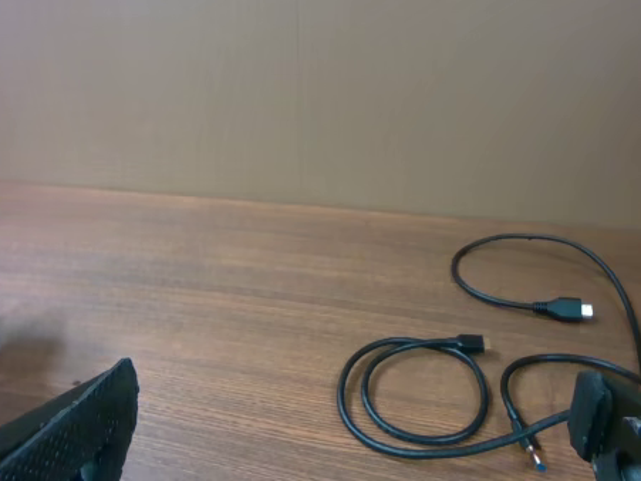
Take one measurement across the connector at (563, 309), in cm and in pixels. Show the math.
Actual size ~ 5.1 cm
Endpoints: (533, 309), (591, 309)
Apparent size = 591 - 533 = 58 px
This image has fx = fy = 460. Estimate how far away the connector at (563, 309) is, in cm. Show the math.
Depth = focal length * actual size / apparent size = 460 * 5.1 / 58 = 40.4 cm
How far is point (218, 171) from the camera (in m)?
0.67
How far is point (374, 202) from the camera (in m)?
0.65
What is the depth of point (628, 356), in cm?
37.6
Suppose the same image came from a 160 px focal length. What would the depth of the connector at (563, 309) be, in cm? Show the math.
Depth = focal length * actual size / apparent size = 160 * 5.1 / 58 = 14.1 cm
